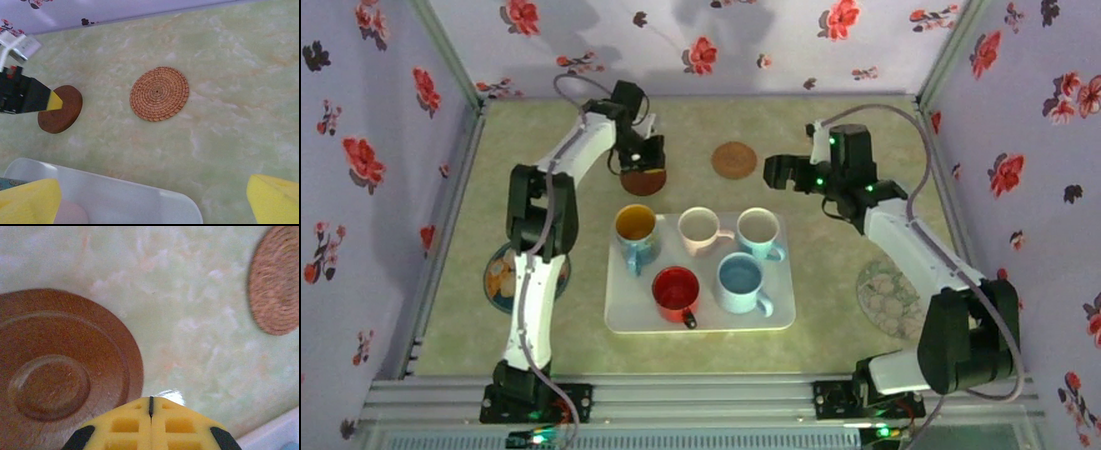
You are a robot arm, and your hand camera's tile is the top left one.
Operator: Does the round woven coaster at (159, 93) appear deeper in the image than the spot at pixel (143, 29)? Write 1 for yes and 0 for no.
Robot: 0
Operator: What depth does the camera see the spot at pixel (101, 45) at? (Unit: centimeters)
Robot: 45.2 cm
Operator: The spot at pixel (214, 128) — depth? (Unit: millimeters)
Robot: 275 mm
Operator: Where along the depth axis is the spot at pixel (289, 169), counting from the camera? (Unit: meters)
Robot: 0.223 m
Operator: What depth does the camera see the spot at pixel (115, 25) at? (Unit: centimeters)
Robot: 46.5 cm
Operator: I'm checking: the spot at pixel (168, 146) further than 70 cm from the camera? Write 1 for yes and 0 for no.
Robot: 0
